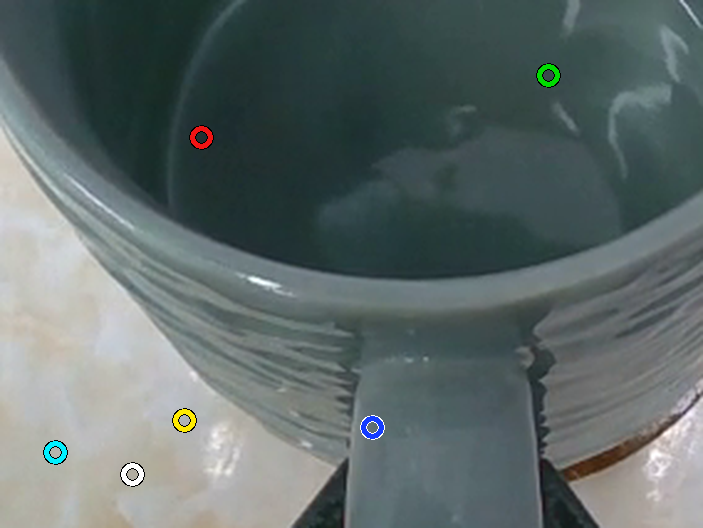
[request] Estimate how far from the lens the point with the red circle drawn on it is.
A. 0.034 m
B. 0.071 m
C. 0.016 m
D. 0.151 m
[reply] D
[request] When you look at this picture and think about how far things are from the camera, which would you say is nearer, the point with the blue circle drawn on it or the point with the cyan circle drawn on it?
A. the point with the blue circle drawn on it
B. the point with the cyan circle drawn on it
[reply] A
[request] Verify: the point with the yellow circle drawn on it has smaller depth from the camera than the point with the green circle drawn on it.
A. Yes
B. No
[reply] B
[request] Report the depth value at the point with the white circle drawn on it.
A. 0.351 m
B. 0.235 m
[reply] B
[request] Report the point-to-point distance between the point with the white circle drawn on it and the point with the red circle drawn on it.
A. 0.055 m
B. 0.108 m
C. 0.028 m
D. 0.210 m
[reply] B
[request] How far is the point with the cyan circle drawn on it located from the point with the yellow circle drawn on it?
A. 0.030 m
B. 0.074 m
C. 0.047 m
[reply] A
